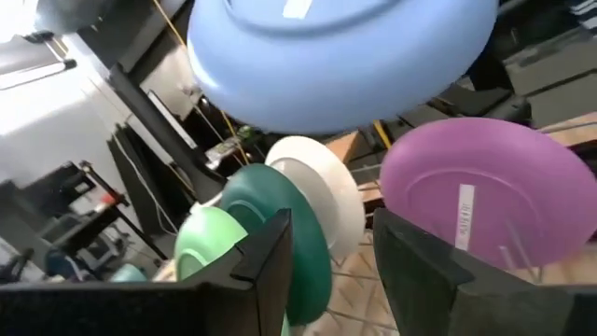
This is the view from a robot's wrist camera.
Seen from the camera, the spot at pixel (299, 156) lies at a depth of 0.46m.
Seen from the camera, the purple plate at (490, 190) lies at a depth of 0.25m.
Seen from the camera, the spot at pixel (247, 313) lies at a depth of 0.05m.
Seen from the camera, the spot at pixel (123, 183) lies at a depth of 3.58m.
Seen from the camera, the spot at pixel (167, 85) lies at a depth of 3.59m.
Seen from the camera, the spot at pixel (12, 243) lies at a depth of 2.56m.
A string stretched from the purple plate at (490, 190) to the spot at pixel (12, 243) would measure 3.55m.
